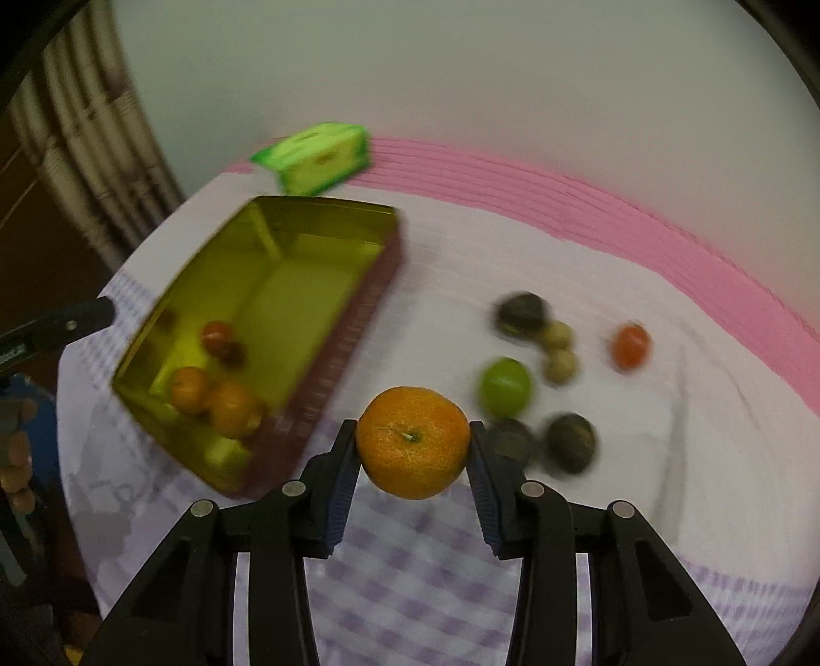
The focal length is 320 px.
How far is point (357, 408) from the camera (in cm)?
20.6
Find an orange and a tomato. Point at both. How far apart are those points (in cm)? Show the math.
Orange: at (411, 433), depth ≈ 9.8 cm
Tomato: at (630, 348), depth ≈ 18.8 cm
Difference in the image plane ≈ 16.0 cm
Depth difference = 18.8 − 9.8 = 9.0 cm
Total distance = √(difference in the image plane² + depth difference²) = √(16.0² + 9.0²) = 18.4 cm
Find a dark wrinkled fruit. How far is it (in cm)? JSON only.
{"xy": [570, 438], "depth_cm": 15.9}
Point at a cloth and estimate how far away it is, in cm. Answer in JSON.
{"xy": [405, 595], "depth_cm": 14.2}
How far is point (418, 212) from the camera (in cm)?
31.0
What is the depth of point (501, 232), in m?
0.29
